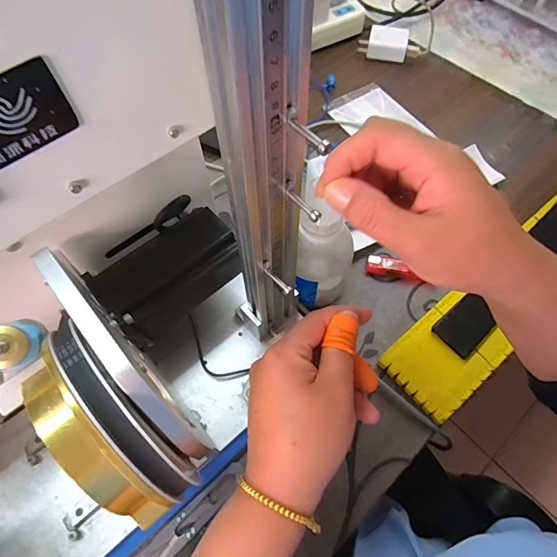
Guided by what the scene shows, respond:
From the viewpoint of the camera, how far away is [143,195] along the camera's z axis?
12.91 inches

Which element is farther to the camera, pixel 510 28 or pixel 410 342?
pixel 510 28

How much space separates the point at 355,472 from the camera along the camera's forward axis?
36.5 centimetres

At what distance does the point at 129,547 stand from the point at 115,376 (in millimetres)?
228

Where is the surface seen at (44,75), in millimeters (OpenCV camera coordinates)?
(-111, -96, 192)

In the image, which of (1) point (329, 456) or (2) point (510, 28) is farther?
(2) point (510, 28)

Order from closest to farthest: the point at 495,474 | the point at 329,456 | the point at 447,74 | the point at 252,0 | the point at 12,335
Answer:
the point at 252,0 < the point at 12,335 < the point at 329,456 < the point at 447,74 < the point at 495,474

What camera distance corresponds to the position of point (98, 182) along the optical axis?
25.4 cm

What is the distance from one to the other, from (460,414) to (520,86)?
722mm

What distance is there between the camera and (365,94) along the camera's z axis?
0.599m

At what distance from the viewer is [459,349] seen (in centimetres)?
39.8

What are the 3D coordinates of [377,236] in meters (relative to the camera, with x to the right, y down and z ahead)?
(0.054, -0.023, 0.221)

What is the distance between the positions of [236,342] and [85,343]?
0.207 m

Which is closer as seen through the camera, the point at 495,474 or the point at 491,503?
the point at 491,503

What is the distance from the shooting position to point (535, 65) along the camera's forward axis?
62.1 cm

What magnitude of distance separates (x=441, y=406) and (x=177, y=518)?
25.4cm

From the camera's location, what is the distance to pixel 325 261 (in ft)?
1.176

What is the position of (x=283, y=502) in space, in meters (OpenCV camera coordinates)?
(0.003, 0.123, 0.222)

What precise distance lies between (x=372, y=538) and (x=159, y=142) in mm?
372

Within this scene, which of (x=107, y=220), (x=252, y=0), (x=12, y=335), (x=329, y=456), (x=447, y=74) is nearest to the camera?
(x=252, y=0)

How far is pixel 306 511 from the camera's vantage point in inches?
8.87

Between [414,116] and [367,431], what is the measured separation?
16.75 inches

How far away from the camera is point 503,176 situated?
1.673 feet
